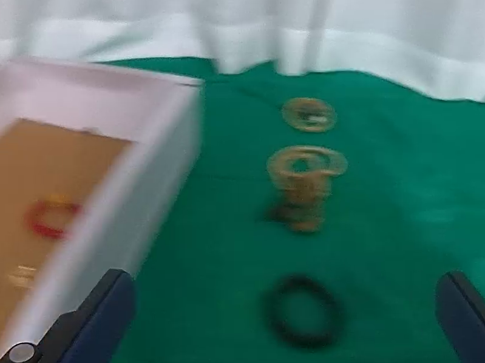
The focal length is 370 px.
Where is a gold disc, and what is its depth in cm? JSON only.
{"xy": [309, 114], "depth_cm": 58.8}
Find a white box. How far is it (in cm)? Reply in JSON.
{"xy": [158, 155], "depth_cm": 34.7}
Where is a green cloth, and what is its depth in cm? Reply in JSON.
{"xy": [408, 252], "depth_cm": 39.9}
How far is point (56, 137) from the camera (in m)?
0.457
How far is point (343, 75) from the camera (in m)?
0.728
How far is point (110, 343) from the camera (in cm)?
8.7
